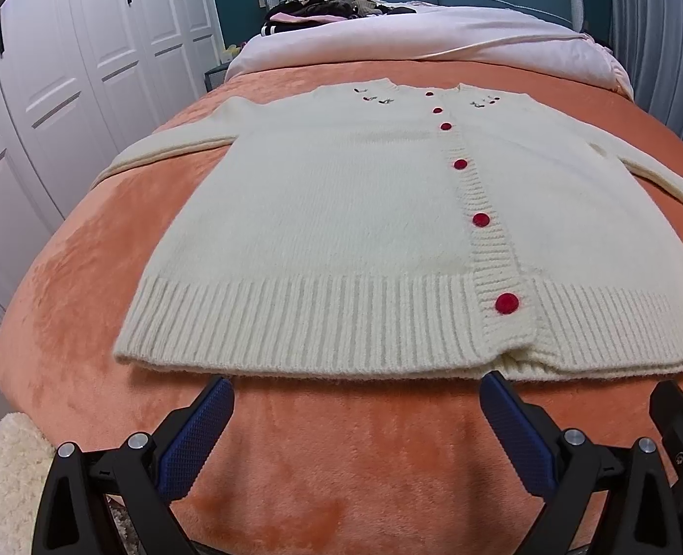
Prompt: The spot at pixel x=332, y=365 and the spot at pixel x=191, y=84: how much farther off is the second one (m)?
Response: Roughly 1.171m.

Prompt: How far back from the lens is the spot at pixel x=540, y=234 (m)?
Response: Roughly 0.174m.

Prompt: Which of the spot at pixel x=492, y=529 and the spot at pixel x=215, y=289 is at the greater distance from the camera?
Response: The spot at pixel x=215, y=289.

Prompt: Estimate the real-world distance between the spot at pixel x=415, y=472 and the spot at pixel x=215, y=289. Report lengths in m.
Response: Roughly 0.145m.

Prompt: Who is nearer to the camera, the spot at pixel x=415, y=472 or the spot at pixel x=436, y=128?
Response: The spot at pixel x=415, y=472.

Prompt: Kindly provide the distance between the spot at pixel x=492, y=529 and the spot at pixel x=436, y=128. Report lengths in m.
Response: Roughly 0.344m.

